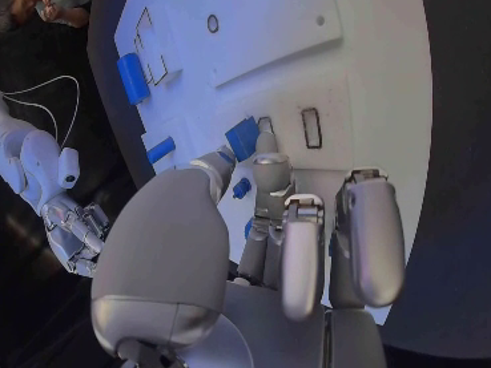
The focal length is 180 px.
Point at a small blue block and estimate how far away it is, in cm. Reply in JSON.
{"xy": [129, 67], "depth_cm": 21.1}
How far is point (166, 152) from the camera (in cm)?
23.5
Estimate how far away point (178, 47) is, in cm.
16.7
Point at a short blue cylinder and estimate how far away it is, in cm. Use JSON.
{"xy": [159, 152], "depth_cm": 22.5}
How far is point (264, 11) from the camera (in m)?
0.099
